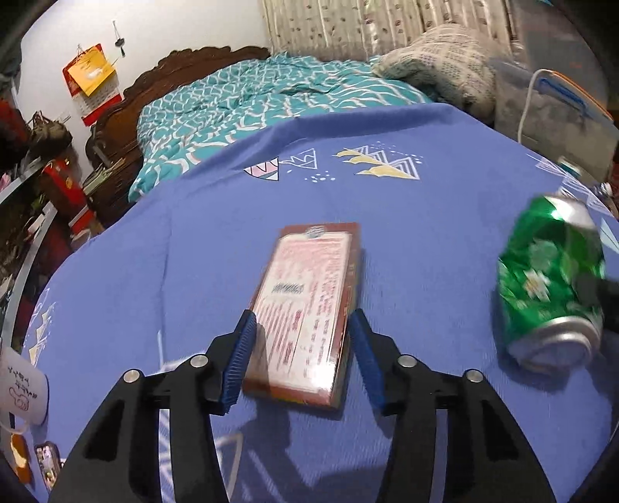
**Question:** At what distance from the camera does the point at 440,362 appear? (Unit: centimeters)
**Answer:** Around 11.4 centimeters

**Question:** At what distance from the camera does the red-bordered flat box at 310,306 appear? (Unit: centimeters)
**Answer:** Around 12.7 centimeters

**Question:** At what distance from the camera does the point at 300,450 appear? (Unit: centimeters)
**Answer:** Around 9.7 centimeters

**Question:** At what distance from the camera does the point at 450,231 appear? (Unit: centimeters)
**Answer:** Around 18.0 centimeters

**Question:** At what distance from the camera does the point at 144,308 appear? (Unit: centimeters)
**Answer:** Around 18.6 centimeters

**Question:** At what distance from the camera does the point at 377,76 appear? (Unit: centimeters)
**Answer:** Around 66.9 centimeters

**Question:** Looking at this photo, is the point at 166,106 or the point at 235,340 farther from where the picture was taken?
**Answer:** The point at 166,106

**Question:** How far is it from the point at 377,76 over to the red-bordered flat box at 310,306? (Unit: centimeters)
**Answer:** Around 94.3 centimeters

